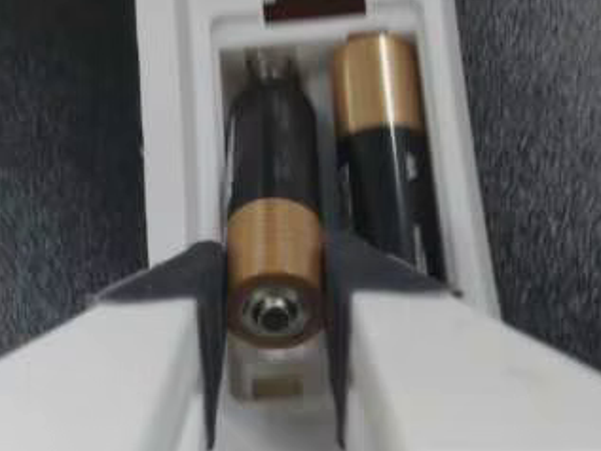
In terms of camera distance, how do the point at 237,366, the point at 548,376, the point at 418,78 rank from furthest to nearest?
the point at 418,78 → the point at 237,366 → the point at 548,376

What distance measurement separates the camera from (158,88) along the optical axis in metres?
0.21

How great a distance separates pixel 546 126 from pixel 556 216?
17 millimetres

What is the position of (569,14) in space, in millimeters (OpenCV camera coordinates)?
(47, -37, 214)

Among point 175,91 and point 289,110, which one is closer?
point 289,110

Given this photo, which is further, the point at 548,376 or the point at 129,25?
the point at 129,25

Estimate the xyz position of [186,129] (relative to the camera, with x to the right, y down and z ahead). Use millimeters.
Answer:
(-17, -15, 184)

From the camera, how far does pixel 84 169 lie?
0.20 metres

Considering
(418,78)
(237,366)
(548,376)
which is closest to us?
(548,376)

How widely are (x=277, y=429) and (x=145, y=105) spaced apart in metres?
0.07

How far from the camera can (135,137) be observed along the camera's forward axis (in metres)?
0.21

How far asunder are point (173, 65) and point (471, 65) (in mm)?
51

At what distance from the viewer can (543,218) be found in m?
0.20

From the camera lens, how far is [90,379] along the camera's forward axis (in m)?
0.08

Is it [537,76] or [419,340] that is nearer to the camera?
[419,340]

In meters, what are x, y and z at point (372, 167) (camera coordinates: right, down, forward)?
(0.010, -0.008, 0.177)

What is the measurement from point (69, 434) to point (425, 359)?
1.05 inches

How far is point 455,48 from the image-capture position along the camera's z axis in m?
0.19

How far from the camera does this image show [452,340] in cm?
9.0

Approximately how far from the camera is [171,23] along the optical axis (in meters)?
0.21

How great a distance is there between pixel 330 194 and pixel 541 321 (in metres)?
0.04

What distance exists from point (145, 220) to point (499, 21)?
7.1 centimetres

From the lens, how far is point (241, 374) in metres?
0.16
